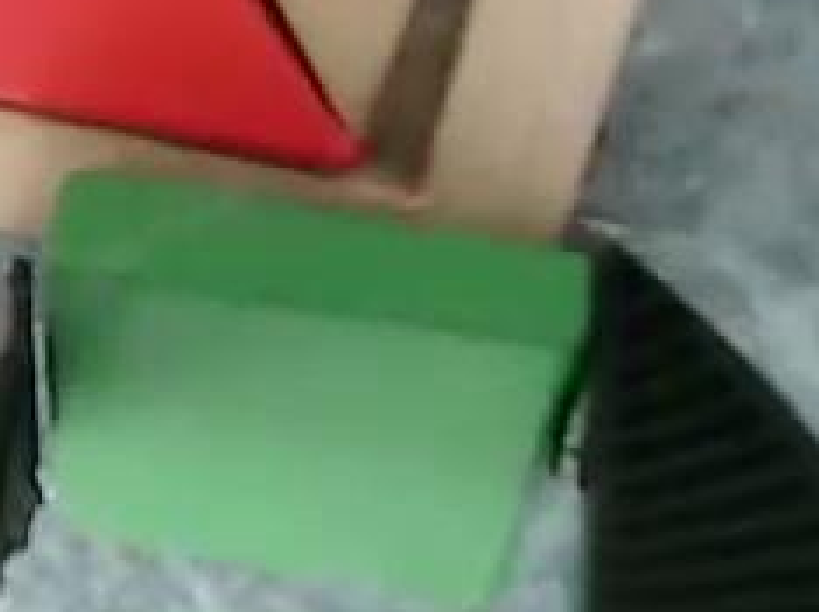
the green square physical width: 3.5 cm.
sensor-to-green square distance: 11.0 cm.
